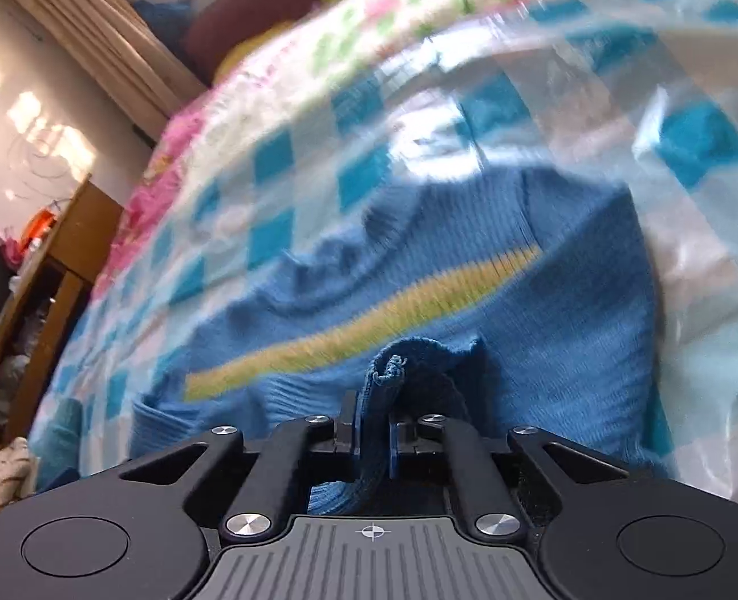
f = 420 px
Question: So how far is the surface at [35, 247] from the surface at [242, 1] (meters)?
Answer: about 1.468 m

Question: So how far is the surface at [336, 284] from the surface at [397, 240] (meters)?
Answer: about 0.051 m

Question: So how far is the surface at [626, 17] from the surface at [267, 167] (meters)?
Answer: about 0.387 m

